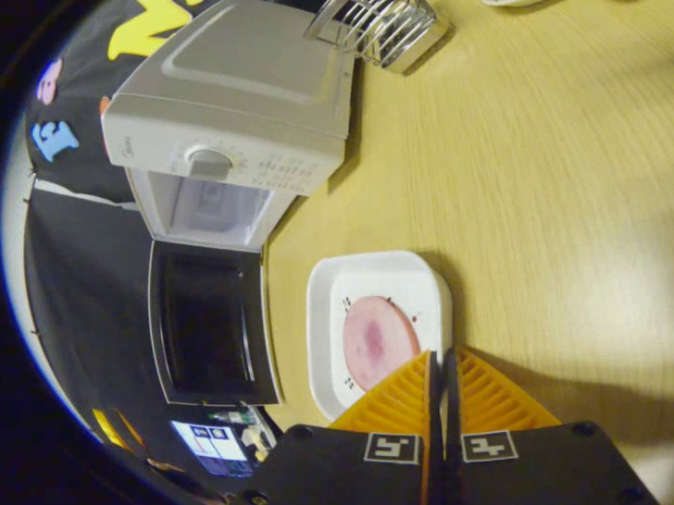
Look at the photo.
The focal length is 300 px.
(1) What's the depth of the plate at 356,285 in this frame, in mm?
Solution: It's about 231 millimeters away.
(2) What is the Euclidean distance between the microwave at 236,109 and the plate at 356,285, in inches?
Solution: They're about 7.8 inches apart.
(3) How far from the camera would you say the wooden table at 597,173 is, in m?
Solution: Somewhere near 0.078 meters.
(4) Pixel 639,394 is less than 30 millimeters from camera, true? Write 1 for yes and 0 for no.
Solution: 0
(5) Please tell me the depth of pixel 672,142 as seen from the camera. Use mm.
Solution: Maybe 46 millimeters.
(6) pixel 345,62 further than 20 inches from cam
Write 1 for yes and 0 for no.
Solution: 0
